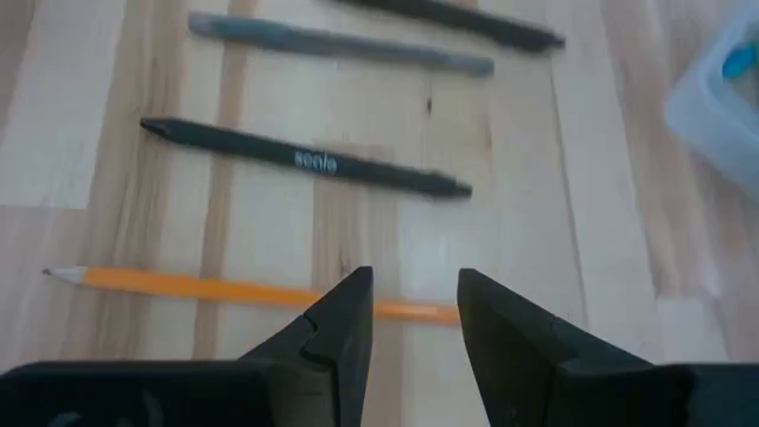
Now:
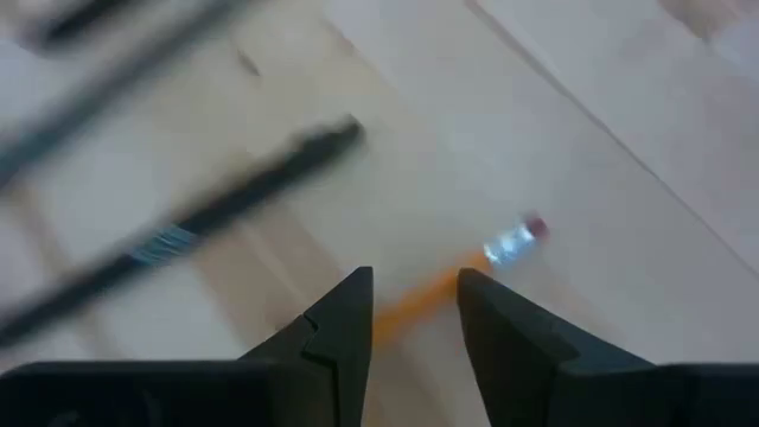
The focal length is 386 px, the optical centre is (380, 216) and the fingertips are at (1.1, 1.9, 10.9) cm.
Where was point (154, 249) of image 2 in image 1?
[307, 159]
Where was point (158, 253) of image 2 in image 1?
[308, 164]
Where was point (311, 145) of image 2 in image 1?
[438, 180]
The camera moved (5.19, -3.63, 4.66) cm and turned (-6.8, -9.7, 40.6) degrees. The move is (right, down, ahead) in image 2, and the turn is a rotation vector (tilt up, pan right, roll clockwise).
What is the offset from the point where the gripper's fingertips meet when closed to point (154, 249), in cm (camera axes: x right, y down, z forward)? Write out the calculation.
Match in image 1: (307, 159)
Lens distortion: small
Corrected for the turn = (307, 159) rotated by (6.8, 9.7, -40.6) degrees = (333, 156)
Parallax in x = 333 - 154 = 179 px
Pixels from centre = 333 - 380 = -47 px
Depth = (focal length · move right - pixels from centre · move ahead) / parallax = (386 · 5.19 - (-47) · 4.66) / 179 = (2003.34 - (-219.02)) / 179 = 2222.36 / 179 = 12.4 cm
Right of the camera = (x - centre x) · depth / focal length = (154 - 380) · 12.4 / 386 = -7.3 cm
Down from the camera = (y - centre y) · depth / focal length = (249 - 216) · 12.4 / 386 = 1.1 cm
From the fingertips = (right, down, depth) - fingertips = (-7.3, 1.1, 12.4) - (1.1, 1.9, 10.9) = (-8.4, -0.8, 1.5) cm
Between the fingers? no
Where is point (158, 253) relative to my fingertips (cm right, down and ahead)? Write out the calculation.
Match in image 1: (308, 164)
Lens distortion: small
Corrected for the turn = (308, 164) rotated by (6.8, 9.7, -40.6) degrees = (337, 159)
Parallax in x = 337 - 158 = 179 px
Pixels from centre = 337 - 380 = -43 px
Depth = (focal length · move right - pixels from centre · move ahead) / parallax = (386 · 5.19 - (-43) · 4.66) / 179 = (2003.34 - (-200.38)) / 179 = 2203.72 / 179 = 12.3 cm
Right of the camera = (x - centre x) · depth / focal length = (158 - 380) · 12.3 / 386 = -7.1 cm
Down from the camera = (y - centre y) · depth / focal length = (253 - 216) · 12.3 / 386 = 1.2 cm
From the fingertips = (right, down, depth) - fingertips = (-7.1, 1.2, 12.3) - (1.1, 1.9, 10.9) = (-8.2, -0.7, 1.4) cm
Between the fingers? no
